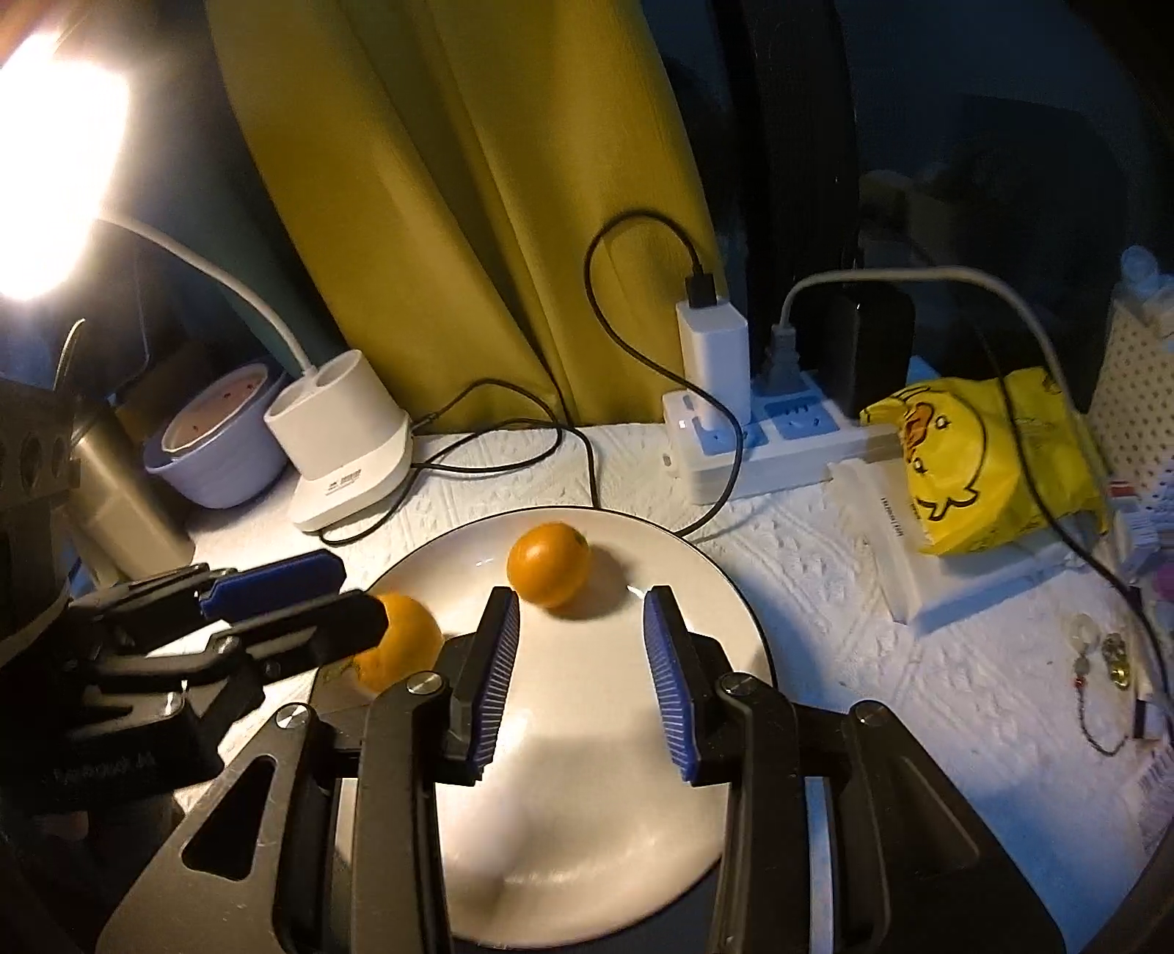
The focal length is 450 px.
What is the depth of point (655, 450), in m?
0.266
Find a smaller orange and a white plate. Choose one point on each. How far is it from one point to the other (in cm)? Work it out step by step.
Smaller orange: at (548, 568), depth ≈ 17.1 cm
White plate: at (580, 833), depth ≈ 11.6 cm
Offset across the image ≈ 8.4 cm
Depth offset = 17.1 - 11.6 = 5.5 cm
Total distance = √(offset across the image² + depth offset²) = √(8.4² + 5.5²) = 10.0 cm
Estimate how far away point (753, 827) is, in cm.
4.5
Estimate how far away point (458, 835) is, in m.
0.120
